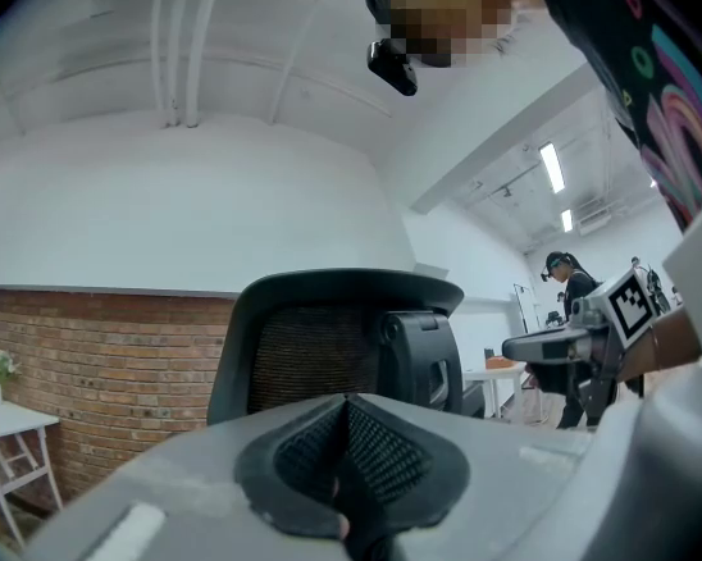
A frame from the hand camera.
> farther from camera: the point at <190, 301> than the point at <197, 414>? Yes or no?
Yes.
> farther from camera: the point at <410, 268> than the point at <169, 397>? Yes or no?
Yes.
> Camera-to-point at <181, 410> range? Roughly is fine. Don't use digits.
Fifty-eight centimetres.
